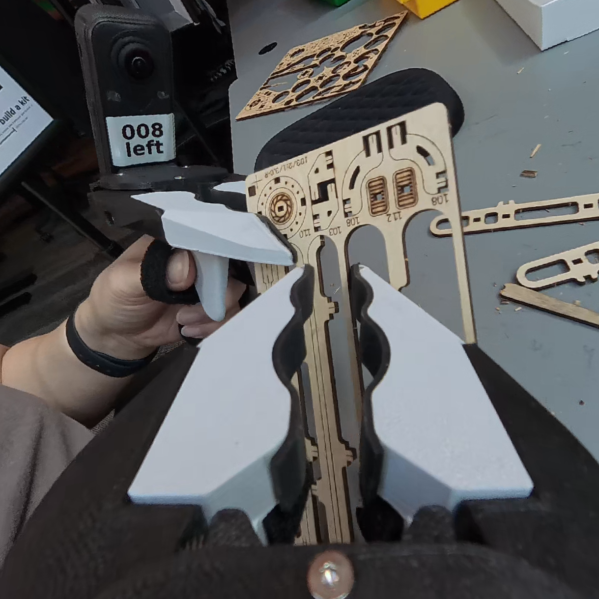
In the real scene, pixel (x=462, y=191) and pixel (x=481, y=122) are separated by 0.075 metres, point to point.
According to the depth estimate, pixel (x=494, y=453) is 0.066 metres from the camera.
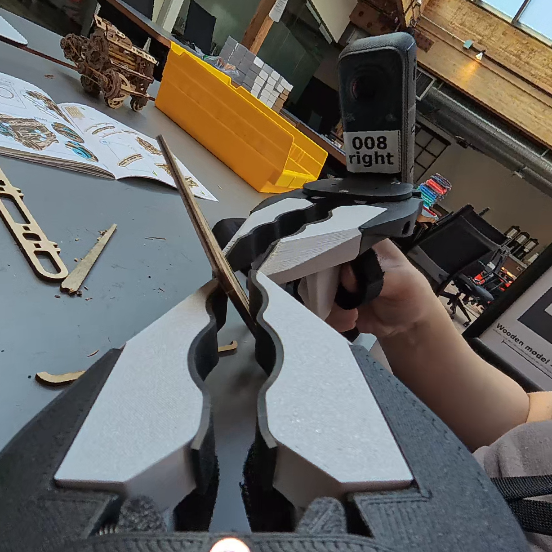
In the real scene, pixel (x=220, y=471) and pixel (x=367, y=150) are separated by 0.225 metres, point to point.
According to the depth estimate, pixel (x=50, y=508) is 0.053 metres from the camera.
